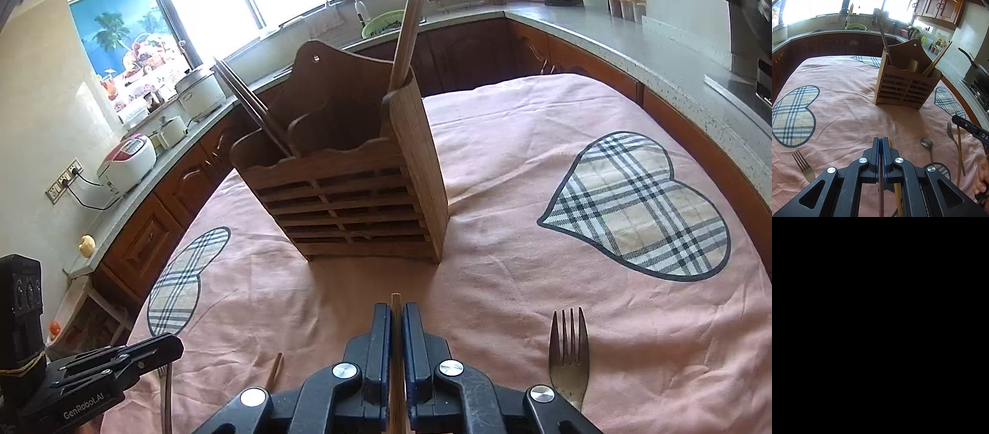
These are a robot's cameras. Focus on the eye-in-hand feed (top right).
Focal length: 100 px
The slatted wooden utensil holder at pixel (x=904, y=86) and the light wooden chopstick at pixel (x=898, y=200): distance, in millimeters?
280 millimeters
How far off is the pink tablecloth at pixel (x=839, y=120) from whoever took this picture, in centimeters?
25.2 centimeters
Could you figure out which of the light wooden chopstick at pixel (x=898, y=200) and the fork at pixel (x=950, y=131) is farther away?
the fork
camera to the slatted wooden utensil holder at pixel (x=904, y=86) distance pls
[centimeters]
27.5 centimeters
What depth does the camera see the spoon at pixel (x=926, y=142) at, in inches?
10.5 inches
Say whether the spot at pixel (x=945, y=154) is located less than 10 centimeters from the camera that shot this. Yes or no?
no
